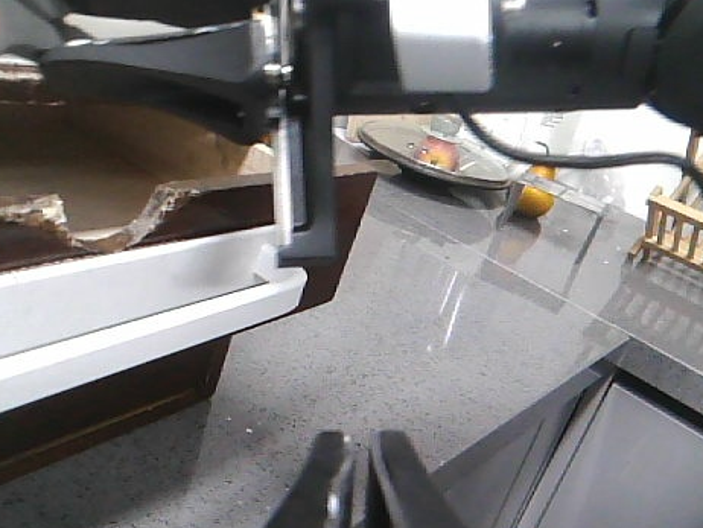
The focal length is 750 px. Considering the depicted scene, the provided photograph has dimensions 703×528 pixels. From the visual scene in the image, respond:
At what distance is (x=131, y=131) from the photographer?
444 mm

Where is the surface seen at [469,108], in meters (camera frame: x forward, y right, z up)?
(0.259, 0.041, 0.054)

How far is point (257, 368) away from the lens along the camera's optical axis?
1.777 feet

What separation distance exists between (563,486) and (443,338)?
340 mm

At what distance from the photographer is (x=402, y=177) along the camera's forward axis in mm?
1103

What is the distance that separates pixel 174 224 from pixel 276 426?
24.3 centimetres

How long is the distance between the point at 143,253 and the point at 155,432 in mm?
214

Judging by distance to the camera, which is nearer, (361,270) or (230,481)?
(230,481)

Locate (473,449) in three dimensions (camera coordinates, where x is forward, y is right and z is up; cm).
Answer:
(53.6, 8.8, -13.3)

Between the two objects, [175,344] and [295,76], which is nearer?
[295,76]

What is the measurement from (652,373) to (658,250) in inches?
11.84

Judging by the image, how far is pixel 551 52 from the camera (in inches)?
9.78

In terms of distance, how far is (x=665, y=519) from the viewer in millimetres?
820

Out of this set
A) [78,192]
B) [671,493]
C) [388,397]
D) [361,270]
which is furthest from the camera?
[671,493]

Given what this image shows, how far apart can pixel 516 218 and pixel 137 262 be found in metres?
0.873

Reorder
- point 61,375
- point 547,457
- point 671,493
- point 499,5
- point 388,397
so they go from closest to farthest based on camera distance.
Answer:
point 61,375 → point 499,5 → point 388,397 → point 671,493 → point 547,457

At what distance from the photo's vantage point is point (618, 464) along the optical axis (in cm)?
84.1

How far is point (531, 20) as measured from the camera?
24.4cm

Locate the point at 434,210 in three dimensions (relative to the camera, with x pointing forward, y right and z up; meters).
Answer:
(0.994, 0.110, 0.071)

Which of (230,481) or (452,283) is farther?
(452,283)

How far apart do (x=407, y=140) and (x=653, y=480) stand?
0.583 meters

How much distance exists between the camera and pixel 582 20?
24.6 centimetres

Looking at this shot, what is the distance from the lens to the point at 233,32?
22.4 cm
